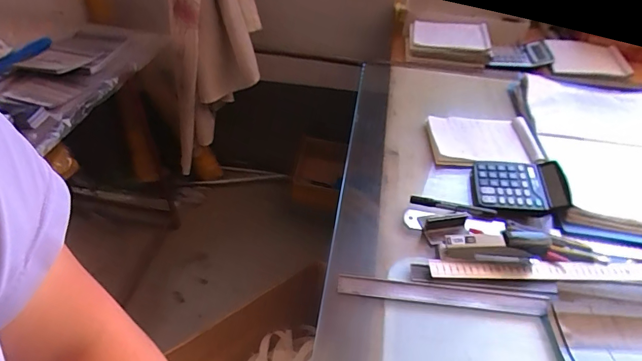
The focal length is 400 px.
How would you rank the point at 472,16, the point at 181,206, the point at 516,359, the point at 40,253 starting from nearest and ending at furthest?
1. the point at 40,253
2. the point at 516,359
3. the point at 181,206
4. the point at 472,16

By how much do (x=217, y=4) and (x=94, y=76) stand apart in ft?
1.59

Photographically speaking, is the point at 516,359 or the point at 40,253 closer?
the point at 40,253

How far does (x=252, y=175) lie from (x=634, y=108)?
54.25 inches

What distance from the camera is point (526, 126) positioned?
36.62 inches

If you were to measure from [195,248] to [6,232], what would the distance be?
4.675ft

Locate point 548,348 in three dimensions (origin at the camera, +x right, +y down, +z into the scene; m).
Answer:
(0.296, 0.219, 0.525)

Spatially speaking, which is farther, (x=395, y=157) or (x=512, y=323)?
(x=395, y=157)

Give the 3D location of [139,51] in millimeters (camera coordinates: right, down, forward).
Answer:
(-548, -389, 1215)

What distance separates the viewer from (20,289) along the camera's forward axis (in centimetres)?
23.2

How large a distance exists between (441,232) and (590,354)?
0.25m

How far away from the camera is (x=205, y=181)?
1.78m

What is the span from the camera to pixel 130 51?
46.57 inches

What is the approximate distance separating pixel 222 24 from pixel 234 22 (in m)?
0.04

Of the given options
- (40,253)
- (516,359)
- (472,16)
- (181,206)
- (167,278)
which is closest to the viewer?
(40,253)

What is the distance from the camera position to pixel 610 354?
0.51 meters

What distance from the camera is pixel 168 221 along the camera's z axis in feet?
5.43

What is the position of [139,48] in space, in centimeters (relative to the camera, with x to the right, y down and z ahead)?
(-55.2, -39.9, 122.4)

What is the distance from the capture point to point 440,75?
119.3cm

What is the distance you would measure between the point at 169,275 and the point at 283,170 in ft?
2.51

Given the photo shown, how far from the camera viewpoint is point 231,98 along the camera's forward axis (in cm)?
149.5

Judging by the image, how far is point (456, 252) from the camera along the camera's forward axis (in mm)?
605

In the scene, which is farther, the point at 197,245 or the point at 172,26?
the point at 197,245
